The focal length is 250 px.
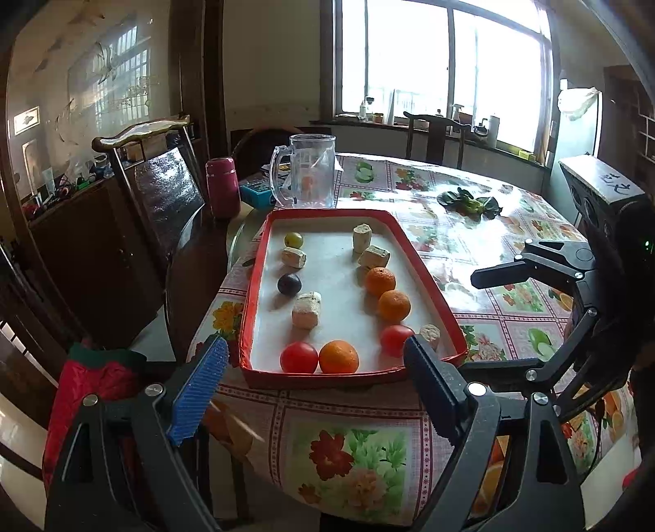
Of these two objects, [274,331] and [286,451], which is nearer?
[286,451]

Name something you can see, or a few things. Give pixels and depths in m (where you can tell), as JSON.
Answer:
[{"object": "dark plum", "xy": [288, 284], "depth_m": 0.283}, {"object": "maroon flask", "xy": [223, 186], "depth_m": 0.496}, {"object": "red-rimmed tray", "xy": [352, 378], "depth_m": 0.180}, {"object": "green fruit", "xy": [293, 239], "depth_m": 0.360}, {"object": "clear glass jug", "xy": [307, 176]}]

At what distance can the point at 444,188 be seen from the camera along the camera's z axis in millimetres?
564

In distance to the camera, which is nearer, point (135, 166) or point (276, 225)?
point (276, 225)

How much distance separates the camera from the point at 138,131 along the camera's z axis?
1.635 ft

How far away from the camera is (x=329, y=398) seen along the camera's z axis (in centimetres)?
19.3

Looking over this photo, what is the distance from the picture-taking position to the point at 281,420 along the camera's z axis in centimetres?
18.0

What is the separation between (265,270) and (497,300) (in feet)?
1.052

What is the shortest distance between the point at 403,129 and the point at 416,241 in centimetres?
144.1

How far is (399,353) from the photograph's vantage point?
8.22 inches

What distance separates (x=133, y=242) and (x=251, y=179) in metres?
0.683

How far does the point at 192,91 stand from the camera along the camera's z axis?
118.9cm

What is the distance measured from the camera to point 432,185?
56.9cm

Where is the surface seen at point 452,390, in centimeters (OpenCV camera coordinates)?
(4.7, 4.1, 6.9)

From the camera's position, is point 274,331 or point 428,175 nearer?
point 274,331

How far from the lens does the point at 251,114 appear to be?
1.619 m

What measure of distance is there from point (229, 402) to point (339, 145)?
1788 millimetres

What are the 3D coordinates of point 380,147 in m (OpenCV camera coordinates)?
(0.457, -0.835, 1.564)
